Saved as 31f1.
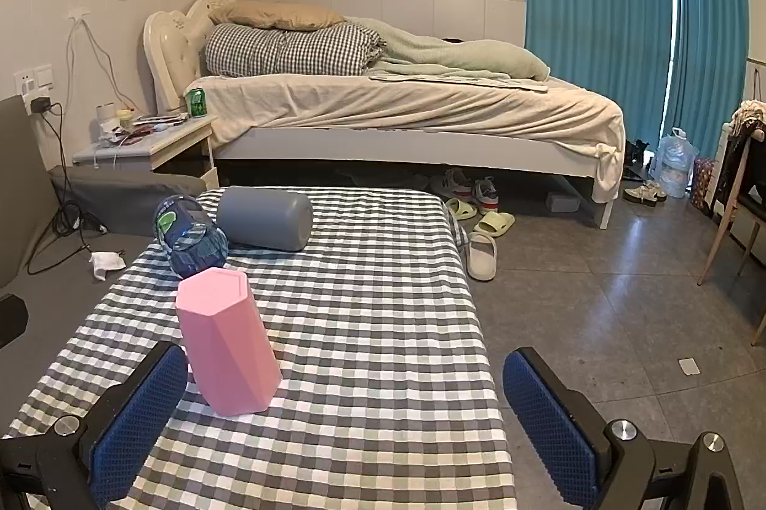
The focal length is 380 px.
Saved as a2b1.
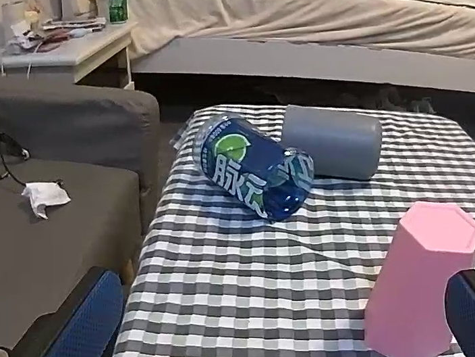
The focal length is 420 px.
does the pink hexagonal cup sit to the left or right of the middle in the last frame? Right
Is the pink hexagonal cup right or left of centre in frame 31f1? Left
